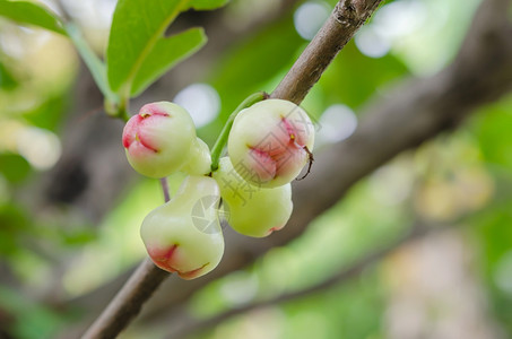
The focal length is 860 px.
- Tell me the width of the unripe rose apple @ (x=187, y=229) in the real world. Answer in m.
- Maybe 0.032 m.
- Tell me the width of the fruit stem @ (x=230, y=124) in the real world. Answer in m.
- Maybe 0.003 m.
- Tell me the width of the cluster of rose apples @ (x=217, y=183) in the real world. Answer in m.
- Maybe 0.078 m.
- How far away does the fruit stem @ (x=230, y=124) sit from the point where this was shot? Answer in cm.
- The depth is 33.9 cm.
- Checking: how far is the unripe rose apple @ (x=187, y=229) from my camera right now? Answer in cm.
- About 33.4 cm.
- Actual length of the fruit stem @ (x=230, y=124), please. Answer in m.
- My estimate is 0.036 m.
